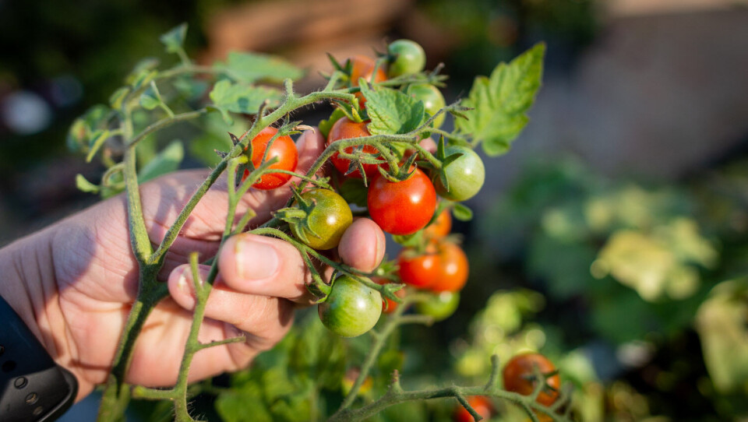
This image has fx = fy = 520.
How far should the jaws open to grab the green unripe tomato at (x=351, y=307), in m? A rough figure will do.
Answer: 0.02 m
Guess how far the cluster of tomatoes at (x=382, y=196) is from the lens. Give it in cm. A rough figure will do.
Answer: 18 cm
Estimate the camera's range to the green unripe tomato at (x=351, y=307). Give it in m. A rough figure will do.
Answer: 0.18 m
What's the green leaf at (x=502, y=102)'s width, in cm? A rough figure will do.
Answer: 3 cm
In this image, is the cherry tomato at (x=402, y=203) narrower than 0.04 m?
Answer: yes
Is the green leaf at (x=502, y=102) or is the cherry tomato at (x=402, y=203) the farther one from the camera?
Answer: the green leaf
